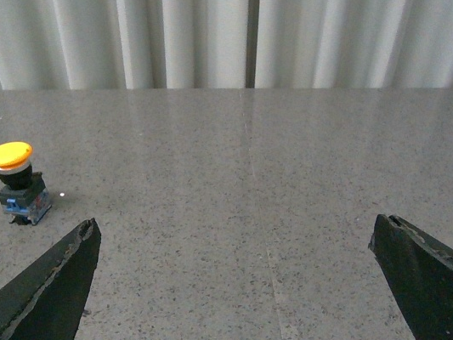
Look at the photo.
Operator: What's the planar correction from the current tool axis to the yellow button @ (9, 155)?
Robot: 7.0in to the left and 3.3in down.
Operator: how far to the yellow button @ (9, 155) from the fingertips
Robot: 10.5in.
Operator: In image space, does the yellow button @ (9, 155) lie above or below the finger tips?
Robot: Above.
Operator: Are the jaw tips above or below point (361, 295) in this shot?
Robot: Above.
